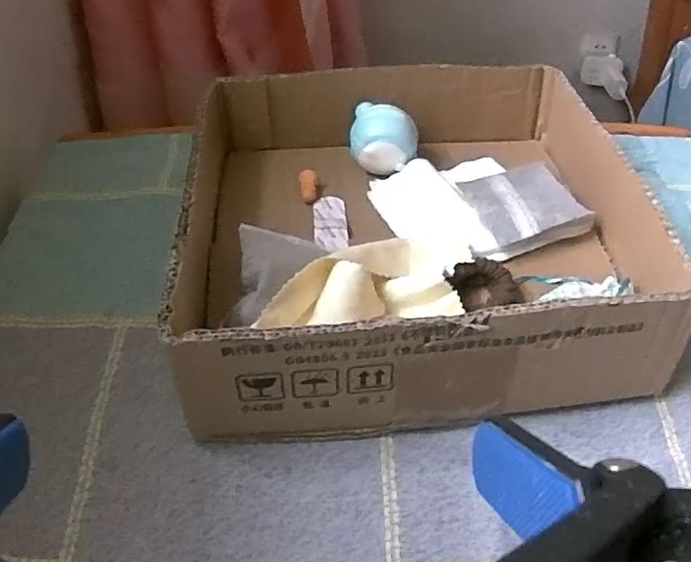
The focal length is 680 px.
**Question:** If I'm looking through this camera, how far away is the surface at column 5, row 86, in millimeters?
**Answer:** The estimated depth of the surface at column 5, row 86 from the camera is 503 mm.

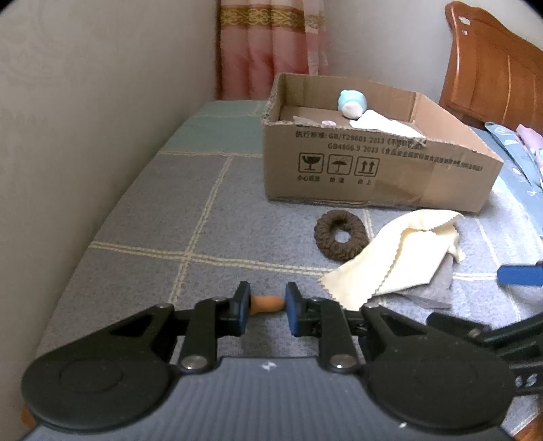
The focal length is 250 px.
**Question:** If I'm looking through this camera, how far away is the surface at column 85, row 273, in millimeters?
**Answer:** The estimated depth of the surface at column 85, row 273 from the camera is 174 mm.

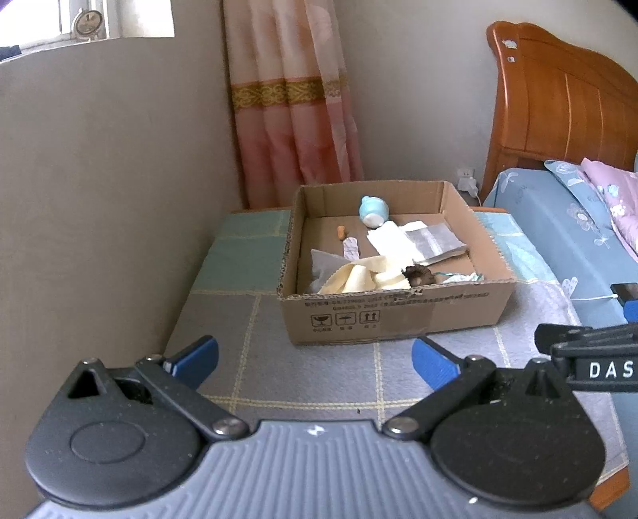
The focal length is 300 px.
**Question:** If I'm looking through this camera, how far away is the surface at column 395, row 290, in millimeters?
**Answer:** The estimated depth of the surface at column 395, row 290 from the camera is 269 mm.

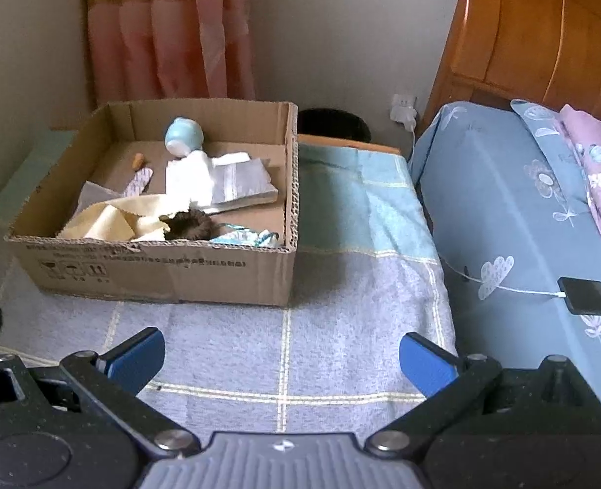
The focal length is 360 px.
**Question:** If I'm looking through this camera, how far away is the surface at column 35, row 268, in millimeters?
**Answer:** The estimated depth of the surface at column 35, row 268 from the camera is 269 mm.

